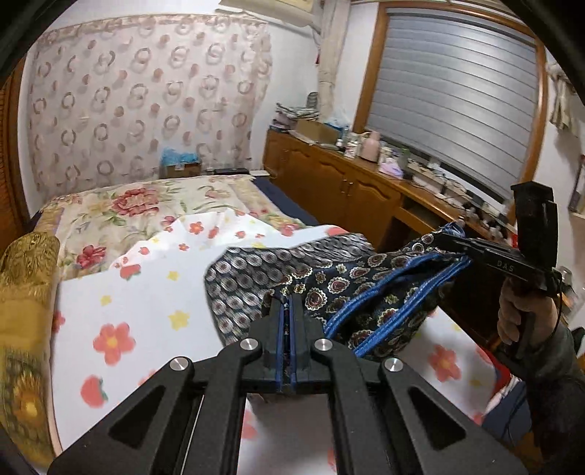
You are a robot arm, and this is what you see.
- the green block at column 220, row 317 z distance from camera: no green block in view
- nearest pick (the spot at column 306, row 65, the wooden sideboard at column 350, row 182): the wooden sideboard at column 350, row 182
